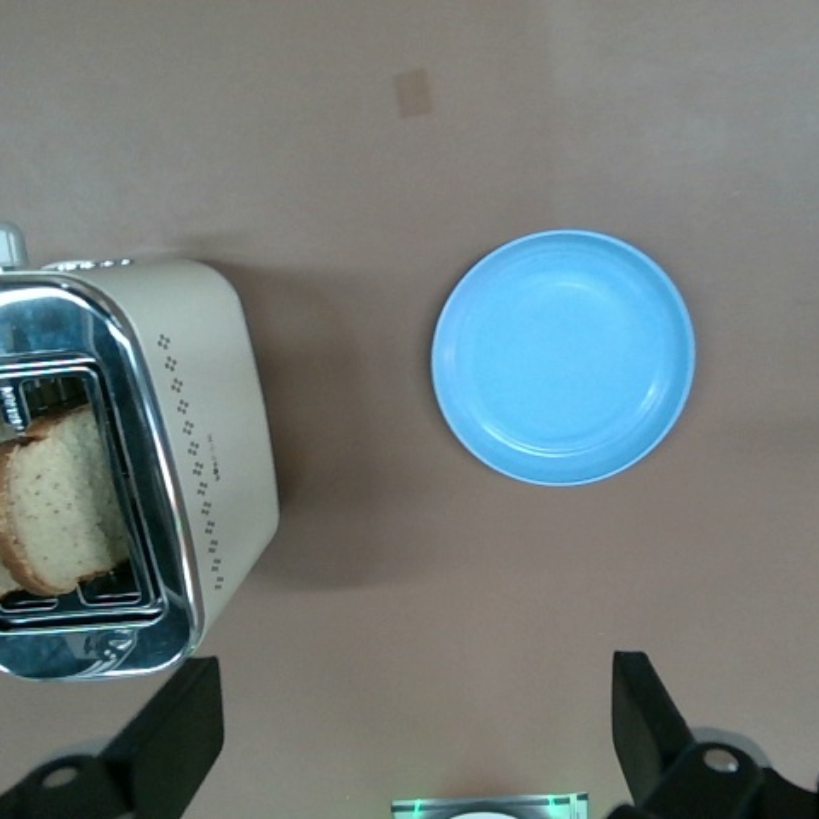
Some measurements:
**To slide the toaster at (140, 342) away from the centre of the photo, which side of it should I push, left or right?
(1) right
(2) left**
1

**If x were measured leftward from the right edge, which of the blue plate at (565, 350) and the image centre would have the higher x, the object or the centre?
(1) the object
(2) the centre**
2

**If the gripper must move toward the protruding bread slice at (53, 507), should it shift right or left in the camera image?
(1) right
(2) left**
2

